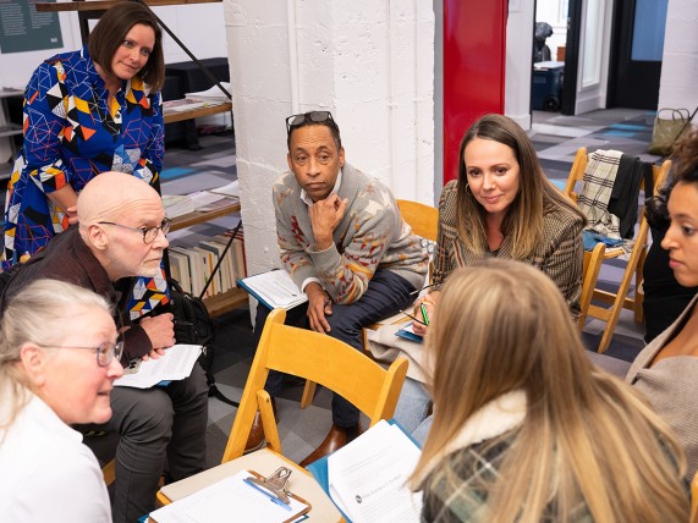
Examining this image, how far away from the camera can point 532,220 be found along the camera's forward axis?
8.58 ft

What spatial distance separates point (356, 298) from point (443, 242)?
0.42m

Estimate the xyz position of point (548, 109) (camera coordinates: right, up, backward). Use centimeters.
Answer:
(273, 209, -1022)

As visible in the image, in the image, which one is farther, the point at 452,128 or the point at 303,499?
the point at 452,128

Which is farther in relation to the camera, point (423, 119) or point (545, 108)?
point (545, 108)

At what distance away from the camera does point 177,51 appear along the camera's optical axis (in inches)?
356

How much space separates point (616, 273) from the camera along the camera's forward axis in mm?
4813

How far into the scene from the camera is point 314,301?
3004 mm

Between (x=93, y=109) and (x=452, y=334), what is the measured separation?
223 cm

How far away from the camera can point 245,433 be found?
222cm

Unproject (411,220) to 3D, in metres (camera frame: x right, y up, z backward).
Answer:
(0.29, 0.19, -3.44)

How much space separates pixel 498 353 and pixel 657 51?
31.3 feet

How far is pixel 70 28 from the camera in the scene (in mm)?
7907

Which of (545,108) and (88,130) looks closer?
(88,130)

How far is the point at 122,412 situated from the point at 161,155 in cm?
144

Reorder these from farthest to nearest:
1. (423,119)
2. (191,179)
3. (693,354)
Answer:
1. (191,179)
2. (423,119)
3. (693,354)

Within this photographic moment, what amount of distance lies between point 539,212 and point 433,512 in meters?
1.54

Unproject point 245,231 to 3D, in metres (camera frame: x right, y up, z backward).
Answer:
(-0.55, 0.16, -3.94)

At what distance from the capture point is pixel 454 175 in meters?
4.57

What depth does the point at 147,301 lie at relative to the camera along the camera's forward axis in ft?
9.90

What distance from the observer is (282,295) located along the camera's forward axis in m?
3.06

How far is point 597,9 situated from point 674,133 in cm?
267

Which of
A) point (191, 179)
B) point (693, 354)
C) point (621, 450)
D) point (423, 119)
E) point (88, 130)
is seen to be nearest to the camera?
point (621, 450)
